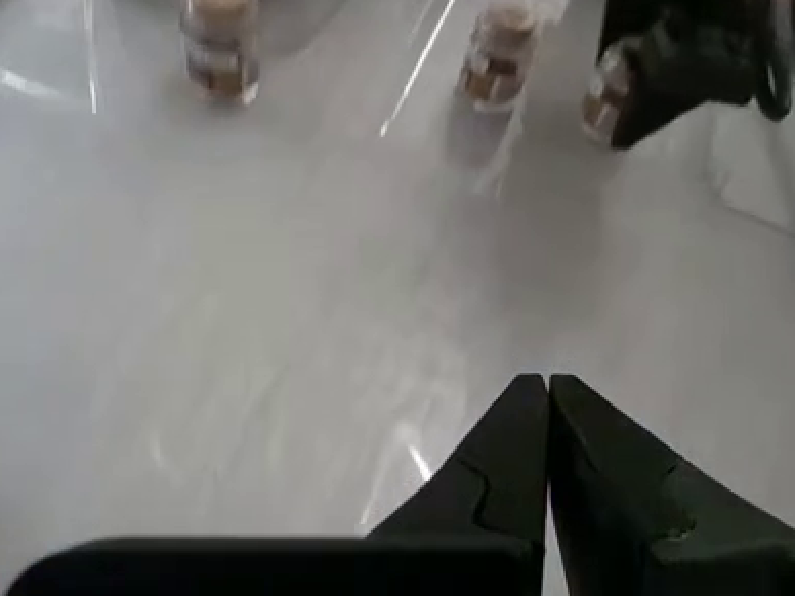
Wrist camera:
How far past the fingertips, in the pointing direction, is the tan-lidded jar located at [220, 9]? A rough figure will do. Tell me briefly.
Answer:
About 0.27 m.
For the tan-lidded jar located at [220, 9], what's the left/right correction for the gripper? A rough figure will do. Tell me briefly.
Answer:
Roughly 0.15 m left for the tan-lidded jar located at [220, 9].
